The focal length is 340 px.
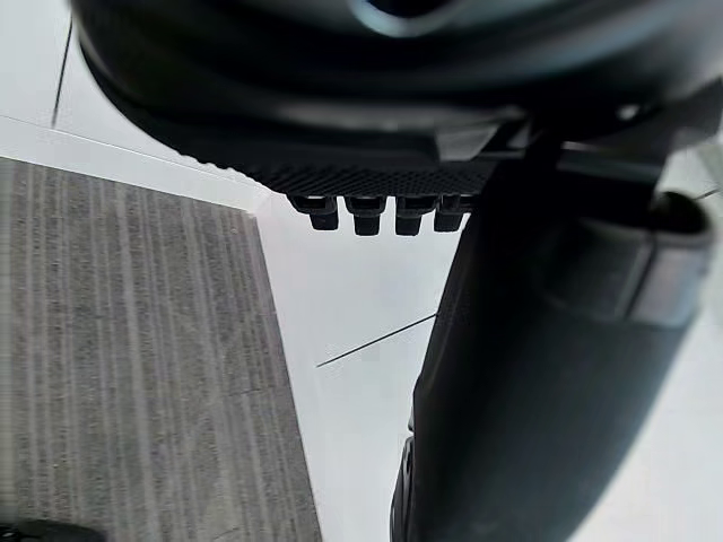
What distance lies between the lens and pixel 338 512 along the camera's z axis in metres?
0.626

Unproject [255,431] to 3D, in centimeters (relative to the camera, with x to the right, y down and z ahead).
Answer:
(-23.2, 27.9, 65.0)

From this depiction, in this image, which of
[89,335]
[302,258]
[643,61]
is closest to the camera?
[643,61]

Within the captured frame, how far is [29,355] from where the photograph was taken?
464 millimetres

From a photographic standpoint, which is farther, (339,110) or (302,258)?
(302,258)

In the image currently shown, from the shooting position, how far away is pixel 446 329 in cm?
6.1

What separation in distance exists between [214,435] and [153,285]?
0.293 m

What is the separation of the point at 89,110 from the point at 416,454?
689 millimetres

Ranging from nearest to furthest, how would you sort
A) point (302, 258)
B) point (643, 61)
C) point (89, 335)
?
1. point (643, 61)
2. point (89, 335)
3. point (302, 258)

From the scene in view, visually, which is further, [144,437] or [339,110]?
[144,437]

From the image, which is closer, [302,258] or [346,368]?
[346,368]

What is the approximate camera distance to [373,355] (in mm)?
579

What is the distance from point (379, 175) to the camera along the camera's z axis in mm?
67

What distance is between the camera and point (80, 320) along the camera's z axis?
52.2 centimetres

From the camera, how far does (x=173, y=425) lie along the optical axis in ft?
1.835

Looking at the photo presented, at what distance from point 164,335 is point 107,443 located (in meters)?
0.179

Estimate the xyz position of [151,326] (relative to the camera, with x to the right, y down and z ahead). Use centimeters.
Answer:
(-39.3, 7.0, 59.0)

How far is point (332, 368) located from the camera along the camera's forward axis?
647 mm

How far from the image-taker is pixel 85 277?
1.795ft

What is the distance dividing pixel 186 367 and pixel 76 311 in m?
0.185

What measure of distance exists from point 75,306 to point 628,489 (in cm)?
77.1

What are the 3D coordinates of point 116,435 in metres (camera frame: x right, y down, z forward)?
(-0.389, 0.223, 0.503)

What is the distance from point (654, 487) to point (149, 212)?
86.8 centimetres
